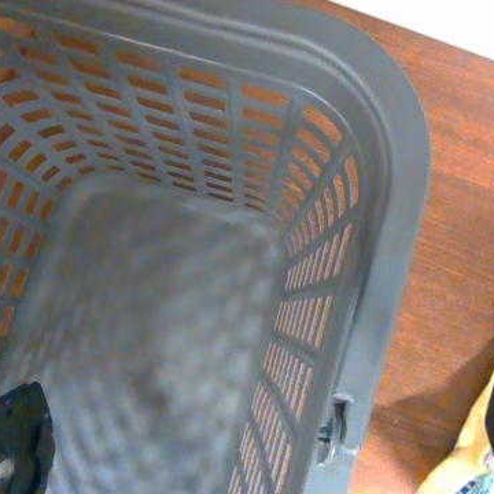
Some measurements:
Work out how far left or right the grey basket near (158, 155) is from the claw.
9.2 cm left
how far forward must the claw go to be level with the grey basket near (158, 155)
approximately 28.7 cm
